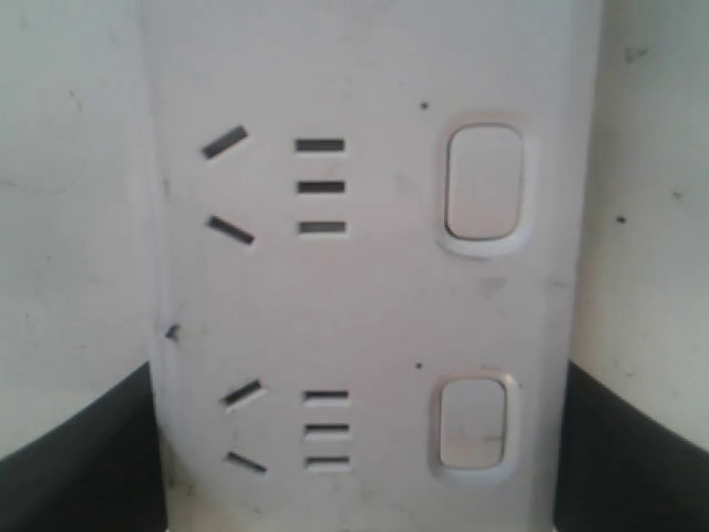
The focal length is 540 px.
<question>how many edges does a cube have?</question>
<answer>twelve edges</answer>
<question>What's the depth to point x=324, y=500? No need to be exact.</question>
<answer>It's roughly 9 cm from the lens.</answer>
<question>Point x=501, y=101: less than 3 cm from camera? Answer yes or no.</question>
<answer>No.</answer>
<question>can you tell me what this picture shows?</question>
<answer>a close view of a white power strip with slotted sockets and two rounded switches, lying on a pale, speckled surface with dark gripper parts at the lower corners.</answer>
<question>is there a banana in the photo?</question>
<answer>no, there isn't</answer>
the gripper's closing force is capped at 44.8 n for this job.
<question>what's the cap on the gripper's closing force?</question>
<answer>the closing force is capped at 44.8 n.</answer>
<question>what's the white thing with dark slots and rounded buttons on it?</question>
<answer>it's a power strip with sockets and switches.</answer>
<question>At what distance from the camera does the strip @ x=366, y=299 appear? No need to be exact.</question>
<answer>About 7 cm from the camera.</answer>
